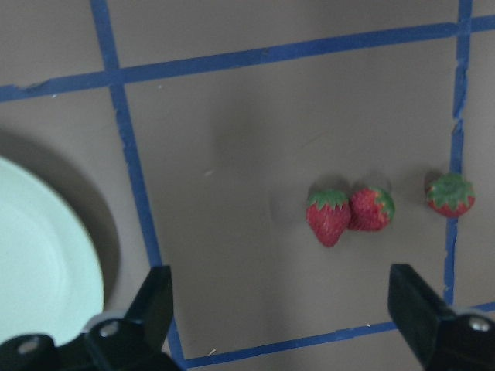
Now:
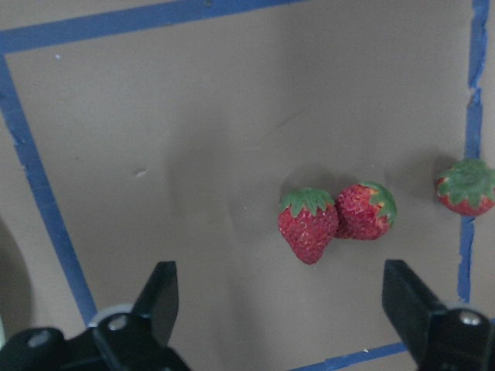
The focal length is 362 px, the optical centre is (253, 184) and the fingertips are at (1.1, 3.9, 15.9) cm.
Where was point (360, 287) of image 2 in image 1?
[365, 270]
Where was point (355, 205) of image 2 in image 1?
[363, 204]
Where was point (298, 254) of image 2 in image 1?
[319, 239]
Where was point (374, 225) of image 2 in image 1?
[377, 219]
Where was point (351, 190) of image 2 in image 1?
[361, 192]
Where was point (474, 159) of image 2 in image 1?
[455, 173]
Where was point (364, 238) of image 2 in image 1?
[369, 229]
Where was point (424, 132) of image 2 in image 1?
[418, 151]
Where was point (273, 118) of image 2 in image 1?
[305, 137]
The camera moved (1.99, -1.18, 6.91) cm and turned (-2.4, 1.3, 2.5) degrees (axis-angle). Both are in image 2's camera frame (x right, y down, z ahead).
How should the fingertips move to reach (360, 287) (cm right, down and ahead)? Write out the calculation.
Match in image 1: (365, 270)
Lens distortion: small
With the camera's turn undone = (365, 270) rotated by (2.4, -1.3, -2.5) degrees = (358, 249)
Shift in y = 249 - 287 = -38 px
Pixels from centre = 249 - 184 = 65 px
Depth = (focal length * move down - pixels from centre * move ahead) / shift = (362 * (-1.18) - 65 * 6.91) / (-38) = (-427.16 - 449.15) / (-38) = -876.31 / (-38) = 23.1 cm
Right of the camera = (x - centre x) * depth / focal length = (360 - 253) * 23.1 / 362 = 6.8 cm
Down from the camera = (y - centre y) * depth / focal length = (287 - 184) * 23.1 / 362 = 6.6 cm
Offset = (right, down, depth) - fingertips = (6.8, 6.6, 23.1) - (1.1, 3.9, 15.9) = (5.7, 2.7, 7.2) cm
Would the fingertips close on that exact spot? no
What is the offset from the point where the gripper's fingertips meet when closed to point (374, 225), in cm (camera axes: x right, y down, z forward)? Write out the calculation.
Match in image 1: (377, 219)
Lens distortion: small
With the camera's turn undone = (377, 219) rotated by (2.4, -1.3, -2.5) degrees = (369, 198)
Shift in y = 198 - 225 = -27 px
Pixels from centre = 198 - 184 = 14 px
Depth = (focal length * move down - pixels from centre * move ahead) / shift = (362 * (-1.18) - 14 * 6.91) / (-27) = (-427.16 - 96.74) / (-27) = -523.9 / (-27) = 19.4 cm
Right of the camera = (x - centre x) * depth / focal length = (374 - 253) * 19.4 / 362 = 6.5 cm
Down from the camera = (y - centre y) * depth / focal length = (225 - 184) * 19.4 / 362 = 2.2 cm
Offset = (right, down, depth) - fingertips = (6.5, 2.2, 19.4) - (1.1, 3.9, 15.9) = (5.4, -1.7, 3.5) cm
Would the fingertips close on that exact spot? no
